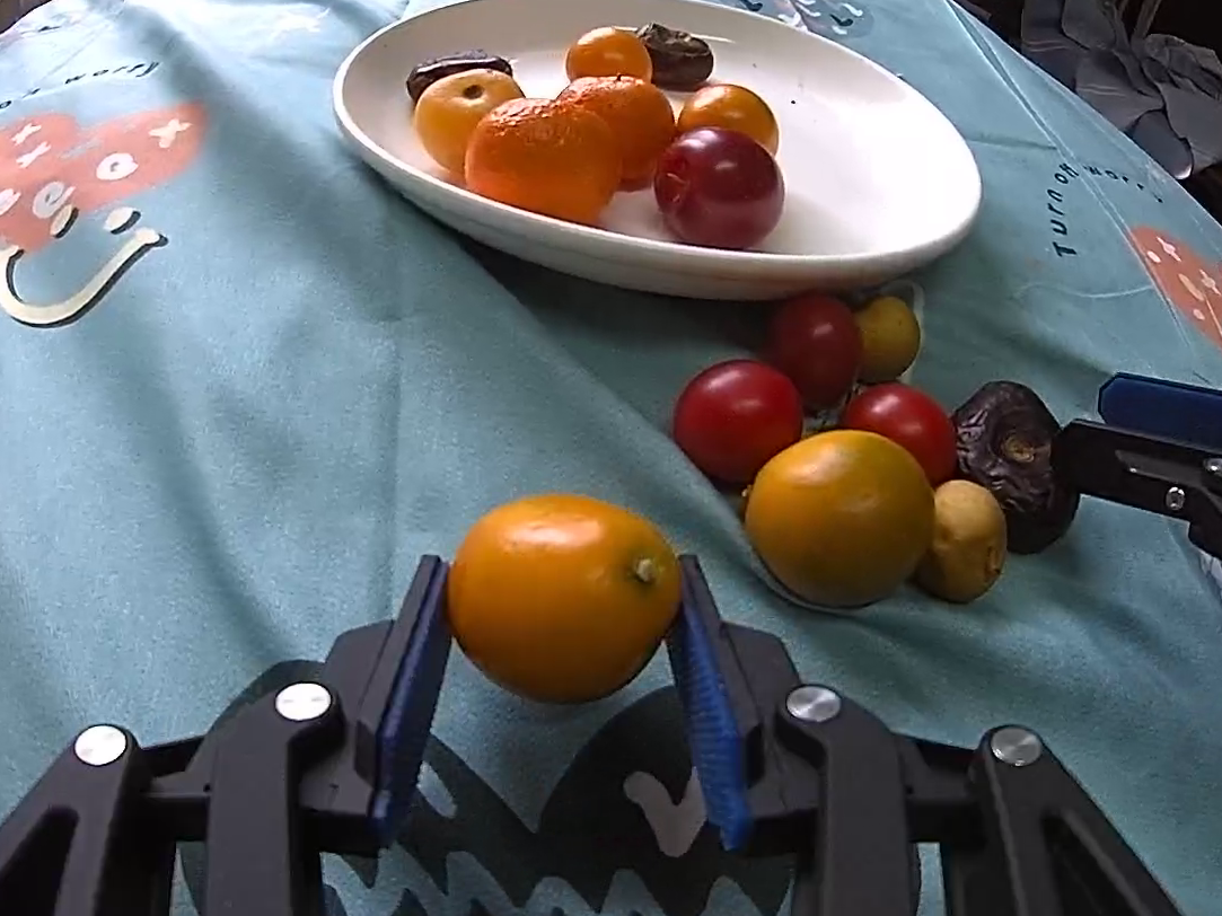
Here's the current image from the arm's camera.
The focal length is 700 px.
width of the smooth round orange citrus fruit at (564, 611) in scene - 35 millimeters
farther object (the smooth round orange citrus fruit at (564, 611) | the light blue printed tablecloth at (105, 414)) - the light blue printed tablecloth
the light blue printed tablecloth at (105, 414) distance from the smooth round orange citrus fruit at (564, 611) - 141 millimeters
